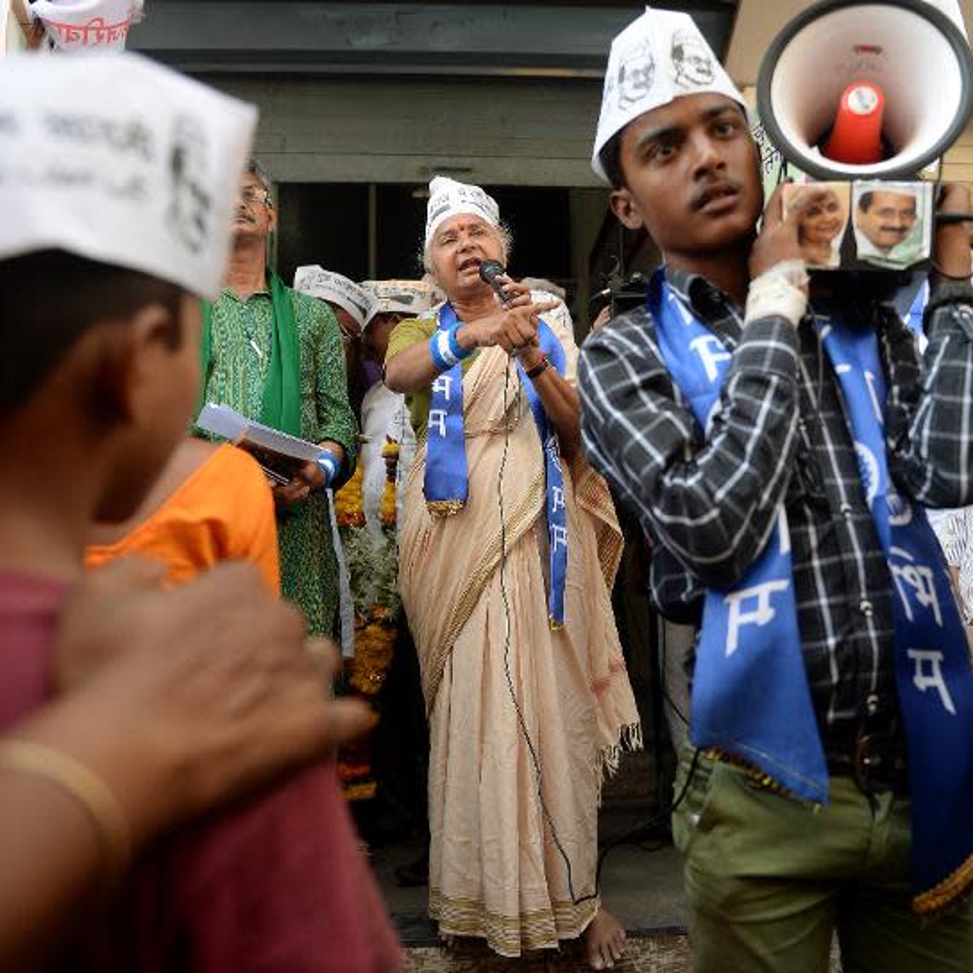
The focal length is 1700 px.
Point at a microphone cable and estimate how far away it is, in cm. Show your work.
Location: (521, 712)
Edge pixels: (489, 262), (596, 895)
Size in the image = sqrt((596 - 489)^2 + (895 - 262)^2) = 642 px
Actual size: about 110.4 cm
Distance = focal length * actual size / size in the image = 1700 * 110.4 / 642 = 292.3 cm
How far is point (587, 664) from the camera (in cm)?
294.6
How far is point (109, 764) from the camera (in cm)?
121.0
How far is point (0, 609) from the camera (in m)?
1.269
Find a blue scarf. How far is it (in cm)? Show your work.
Location: (768, 628)
Edge pixels: (660, 269), (939, 907)
Size in the image = sqrt((939 - 660)^2 + (907 - 269)^2) = 696 px
Actual size: about 72.7 cm
Distance = focal length * actual size / size in the image = 1700 * 72.7 / 696 = 177.6 cm
